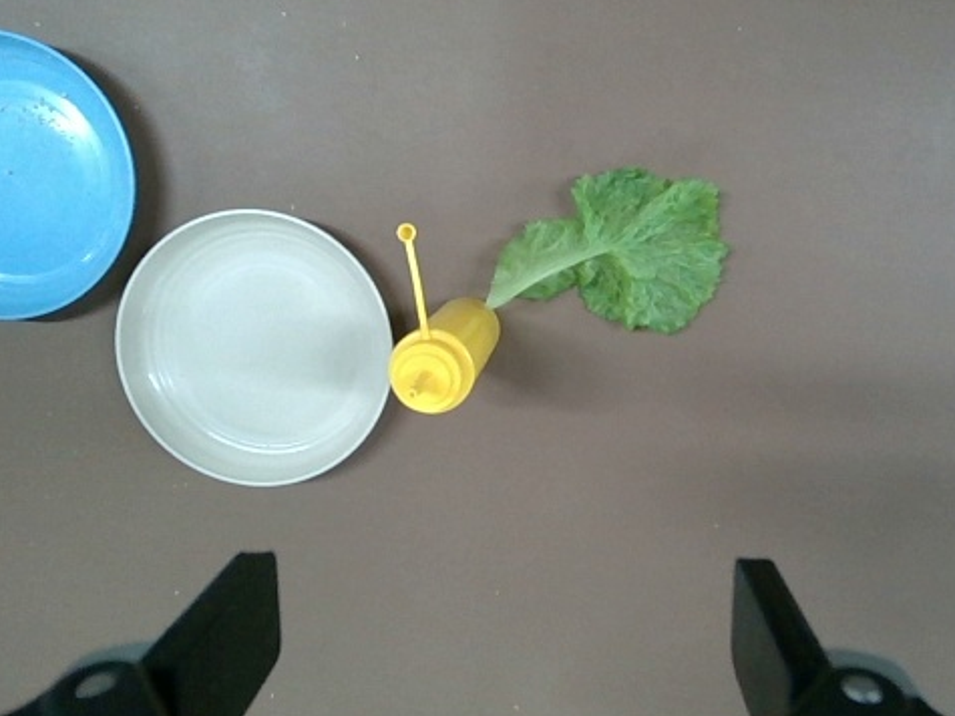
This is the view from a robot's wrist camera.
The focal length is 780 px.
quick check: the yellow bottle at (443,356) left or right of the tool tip left
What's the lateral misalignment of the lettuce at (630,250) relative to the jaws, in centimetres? right: 6.0 cm
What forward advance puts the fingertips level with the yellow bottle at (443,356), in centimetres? 25.6 cm
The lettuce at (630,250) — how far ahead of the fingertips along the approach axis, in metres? 0.380 m
